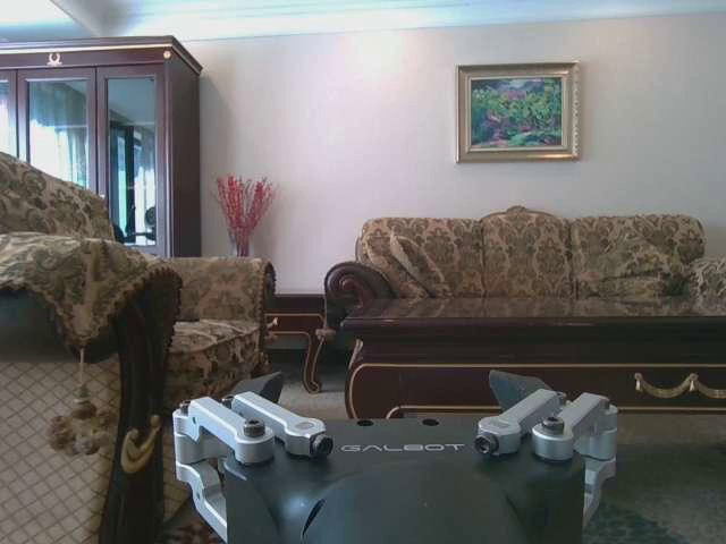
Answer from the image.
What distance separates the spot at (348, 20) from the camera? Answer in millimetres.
3067
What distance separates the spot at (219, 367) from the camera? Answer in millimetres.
1144
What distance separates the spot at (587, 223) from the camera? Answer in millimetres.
2684
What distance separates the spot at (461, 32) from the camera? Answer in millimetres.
3012
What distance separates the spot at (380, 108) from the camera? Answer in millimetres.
3050
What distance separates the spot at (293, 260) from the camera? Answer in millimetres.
3093
